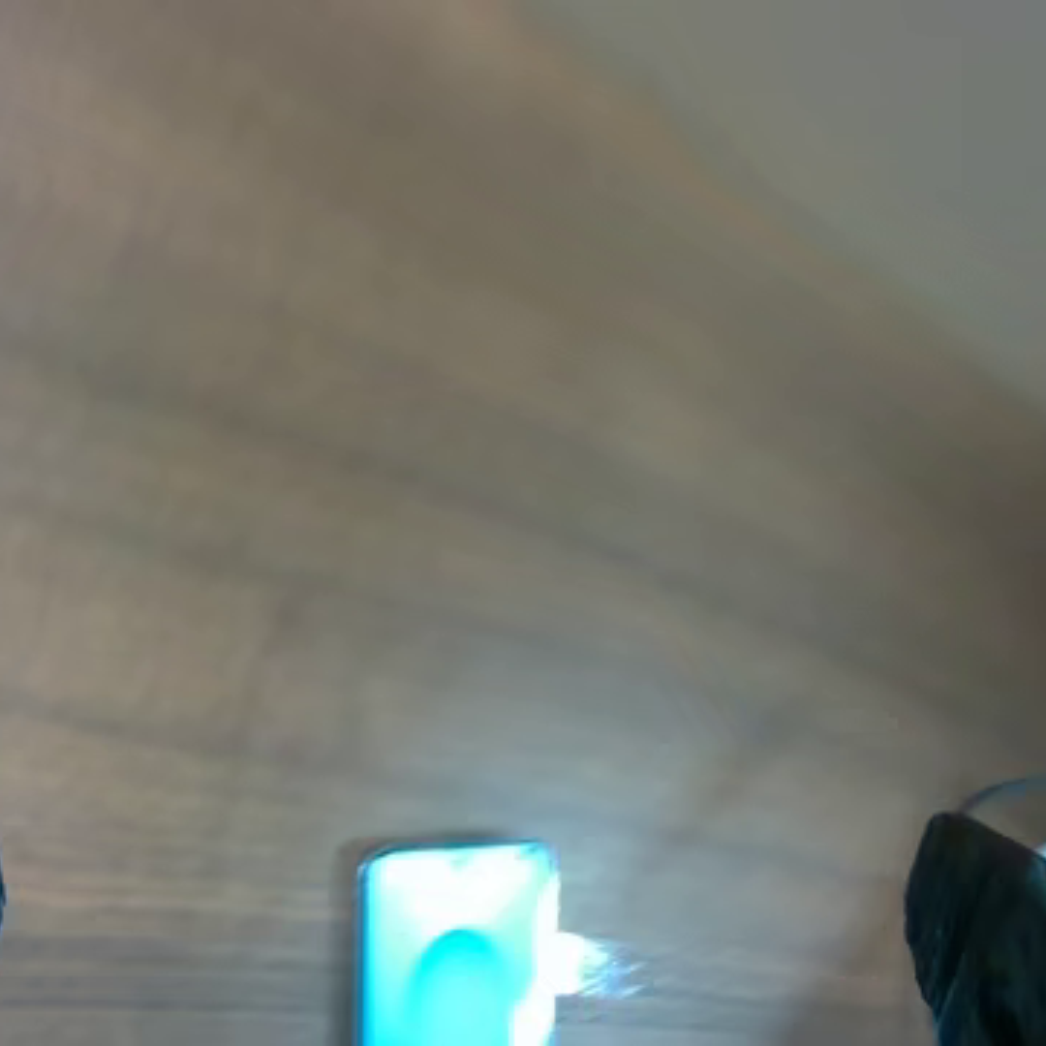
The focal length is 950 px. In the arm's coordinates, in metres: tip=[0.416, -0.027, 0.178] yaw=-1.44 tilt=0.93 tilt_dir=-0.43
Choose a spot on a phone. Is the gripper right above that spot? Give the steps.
Phone: pixel (457, 899)
Going straight down, the gripper lands at: (41, 824)
Offset right in the picture: about 0.127 m
Offset up in the picture: about -0.022 m
Picture right, in the arm's axes = (cos(yaw), sin(yaw)) = (cos(-1.44), sin(-1.44)) = (0.130, -0.991)
Picture up, in the arm's axes = (-sin(yaw), cos(yaw)) = (0.991, 0.130)
Move = offset right * picture right + offset up * picture up = 0.127 * (0.130, -0.991) + (-0.022) * (0.991, 0.130) = (-0.005, -0.129) m
New position = tip + move = (0.416, -0.027) + (-0.005, -0.129) = (0.411, -0.156) m
Distance to move = sqrt((-0.005)^2 + (-0.129)^2) = 0.129 m
Lined up (within 0.02 m)? 0.129 >= 0.02, so no
